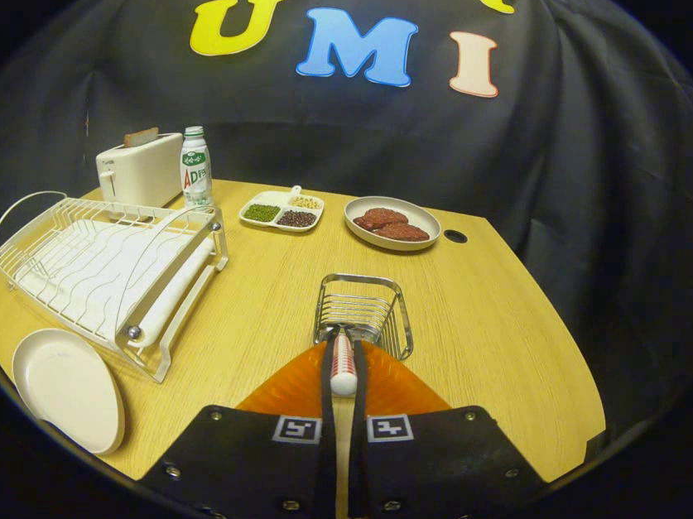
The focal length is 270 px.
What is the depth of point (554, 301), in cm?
69.0
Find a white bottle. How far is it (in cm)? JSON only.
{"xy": [195, 165], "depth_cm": 43.7}
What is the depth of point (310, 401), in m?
0.08
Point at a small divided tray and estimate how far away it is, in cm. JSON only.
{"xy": [280, 199], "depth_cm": 59.8}
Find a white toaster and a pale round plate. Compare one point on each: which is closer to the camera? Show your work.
White toaster: pixel (137, 168), depth: about 37.5 cm
Pale round plate: pixel (420, 218), depth: about 59.5 cm
Compare the depths: 37.5 < 59.5
Answer: white toaster
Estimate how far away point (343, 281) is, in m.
0.38
